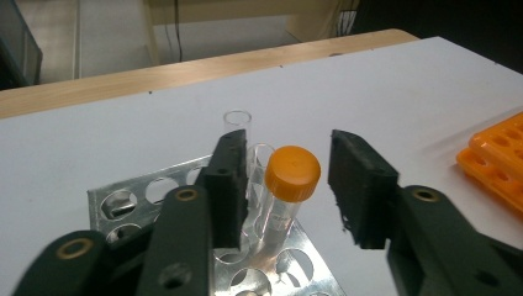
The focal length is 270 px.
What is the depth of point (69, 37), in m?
1.982
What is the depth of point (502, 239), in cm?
23.3
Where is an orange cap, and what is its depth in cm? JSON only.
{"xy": [292, 172], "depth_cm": 10.1}
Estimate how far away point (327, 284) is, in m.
0.126
